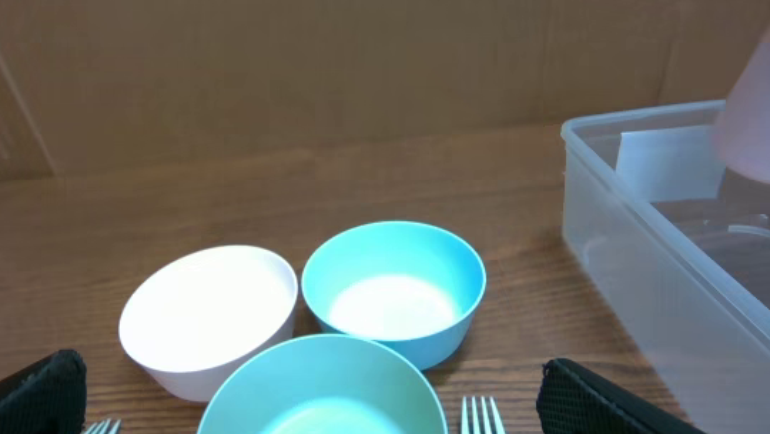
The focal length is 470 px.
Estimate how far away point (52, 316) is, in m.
0.39
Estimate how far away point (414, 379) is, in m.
0.24
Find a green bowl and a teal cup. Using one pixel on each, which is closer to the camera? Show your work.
Green bowl: pixel (330, 401), depth ≈ 27.3 cm
Teal cup: pixel (395, 273), depth ≈ 37.0 cm
Compare the depths: 27.3 < 37.0
Answer: green bowl
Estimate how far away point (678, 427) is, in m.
0.07
